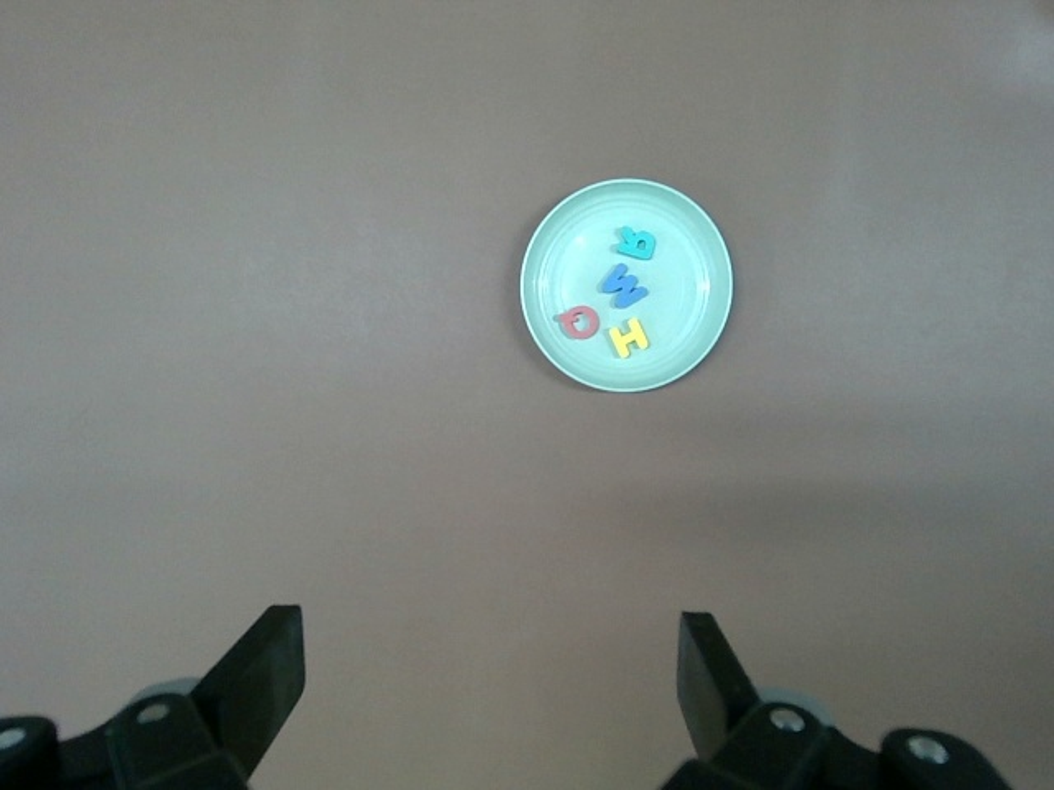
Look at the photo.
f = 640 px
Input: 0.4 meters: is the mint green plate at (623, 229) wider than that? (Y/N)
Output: N
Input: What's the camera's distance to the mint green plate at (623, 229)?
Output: It's roughly 61.6 centimeters from the lens.
